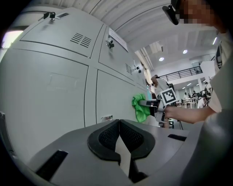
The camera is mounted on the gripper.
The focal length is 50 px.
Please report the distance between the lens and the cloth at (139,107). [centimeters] 29.4
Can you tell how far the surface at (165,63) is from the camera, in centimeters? 399.3
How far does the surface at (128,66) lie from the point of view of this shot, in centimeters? 34.2
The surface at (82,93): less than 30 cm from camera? yes
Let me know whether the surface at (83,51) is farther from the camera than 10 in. no
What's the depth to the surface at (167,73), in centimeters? 415.5
